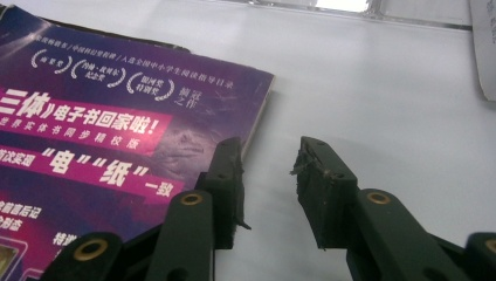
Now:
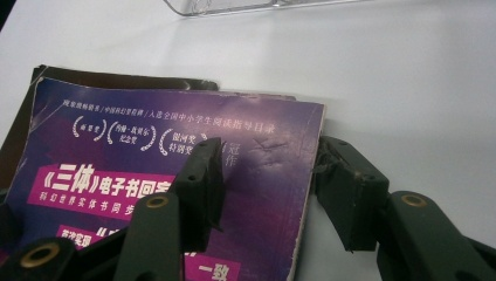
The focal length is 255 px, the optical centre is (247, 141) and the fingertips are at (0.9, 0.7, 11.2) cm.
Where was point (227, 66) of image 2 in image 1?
[202, 40]
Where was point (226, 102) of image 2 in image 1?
[196, 60]
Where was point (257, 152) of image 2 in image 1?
[215, 100]
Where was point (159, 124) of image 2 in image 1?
[130, 68]
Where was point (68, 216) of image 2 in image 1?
[9, 137]
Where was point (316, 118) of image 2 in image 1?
[266, 83]
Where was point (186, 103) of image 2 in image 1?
[160, 55]
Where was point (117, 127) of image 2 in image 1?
[84, 64]
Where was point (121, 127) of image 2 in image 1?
[88, 65]
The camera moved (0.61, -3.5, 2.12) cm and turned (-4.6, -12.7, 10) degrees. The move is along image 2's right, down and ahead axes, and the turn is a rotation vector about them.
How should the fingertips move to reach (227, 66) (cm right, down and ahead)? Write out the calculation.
In image 1: (202, 40)
Lens distortion: small
Corrected for the turn = (202, 40) rotated by (4.6, 12.7, -10) degrees = (239, 23)
Parallax in y = 23 - 66 = -43 px
Pixels from centre = 23 - 141 = -118 px
Depth = (focal length * move down - pixels from centre * move ahead) / parallax = (255 * (-3.5) - (-118) * 2.12) / (-43) = (-892.5 - (-250.16)) / (-43) = -642.34 / (-43) = 14.9 cm
Right of the camera = (x - centre x) * depth / focal length = (227 - 247) * 14.9 / 255 = -1.2 cm
Down from the camera = (y - centre y) * depth / focal length = (66 - 141) * 14.9 / 255 = -4.4 cm
Offset = (right, down, depth) - fingertips = (-1.2, -4.4, 14.9) - (0.9, 0.7, 11.2) = (-2.1, -5.1, 3.7) cm
Between the fingers? no
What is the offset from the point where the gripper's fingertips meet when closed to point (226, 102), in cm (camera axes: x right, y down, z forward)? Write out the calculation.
In image 1: (196, 60)
Lens distortion: small
Corrected for the turn = (196, 60) rotated by (4.6, 12.7, -10) degrees = (237, 45)
Parallax in y = 45 - 102 = -57 px
Pixels from centre = 45 - 141 = -96 px
Depth = (focal length * move down - pixels from centre * move ahead) / parallax = (255 * (-3.5) - (-96) * 2.12) / (-57) = (-892.5 - (-203.52)) / (-57) = -688.98 / (-57) = 12.1 cm
Right of the camera = (x - centre x) * depth / focal length = (226 - 247) * 12.1 / 255 = -1.0 cm
Down from the camera = (y - centre y) * depth / focal length = (102 - 141) * 12.1 / 255 = -1.9 cm
Offset = (right, down, depth) - fingertips = (-1.0, -1.9, 12.1) - (0.9, 0.7, 11.2) = (-1.9, -2.6, 0.9) cm
Between the fingers? no
